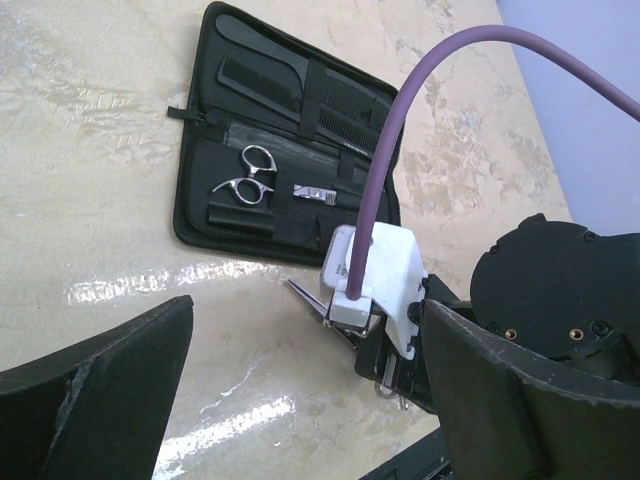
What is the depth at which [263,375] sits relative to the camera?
0.30 metres

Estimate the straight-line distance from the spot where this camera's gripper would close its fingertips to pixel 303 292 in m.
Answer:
0.19

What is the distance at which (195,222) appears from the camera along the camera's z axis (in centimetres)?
28.5

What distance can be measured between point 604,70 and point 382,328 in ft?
2.27

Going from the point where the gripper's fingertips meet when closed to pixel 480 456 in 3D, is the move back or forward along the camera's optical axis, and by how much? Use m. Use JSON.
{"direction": "back", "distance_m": 0.058}

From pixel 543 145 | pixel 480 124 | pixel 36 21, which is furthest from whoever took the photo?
pixel 543 145

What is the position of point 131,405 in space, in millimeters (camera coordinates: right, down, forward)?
(-50, 42, 99)

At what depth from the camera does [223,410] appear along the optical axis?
0.28 metres

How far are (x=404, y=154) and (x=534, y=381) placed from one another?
16.33 inches

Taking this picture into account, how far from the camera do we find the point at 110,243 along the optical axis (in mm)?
264

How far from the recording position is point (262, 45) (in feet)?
1.13

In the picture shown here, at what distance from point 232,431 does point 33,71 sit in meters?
0.28

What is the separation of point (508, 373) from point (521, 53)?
842 mm

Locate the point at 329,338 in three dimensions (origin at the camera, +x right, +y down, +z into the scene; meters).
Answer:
(0.003, 0.083, 0.341)

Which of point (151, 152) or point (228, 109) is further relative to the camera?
point (228, 109)

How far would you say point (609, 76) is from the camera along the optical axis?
0.65m

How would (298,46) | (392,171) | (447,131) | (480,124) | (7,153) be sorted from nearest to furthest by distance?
1. (7,153)
2. (298,46)
3. (392,171)
4. (447,131)
5. (480,124)

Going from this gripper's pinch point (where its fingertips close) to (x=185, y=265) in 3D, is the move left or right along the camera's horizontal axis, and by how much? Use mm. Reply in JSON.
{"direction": "left", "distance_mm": 96}

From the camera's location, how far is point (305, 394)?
0.32m

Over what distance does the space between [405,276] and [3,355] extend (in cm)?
23.0

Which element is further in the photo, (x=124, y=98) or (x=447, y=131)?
(x=447, y=131)

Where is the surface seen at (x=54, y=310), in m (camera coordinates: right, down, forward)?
(-0.167, 0.041, 0.237)

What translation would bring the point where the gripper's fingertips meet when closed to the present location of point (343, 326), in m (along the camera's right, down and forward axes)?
(0.017, 0.018, 0.050)

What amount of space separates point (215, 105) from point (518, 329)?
0.28 m

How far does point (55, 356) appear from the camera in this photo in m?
0.09

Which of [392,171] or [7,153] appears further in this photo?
[392,171]

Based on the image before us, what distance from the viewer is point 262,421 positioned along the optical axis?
0.953 ft
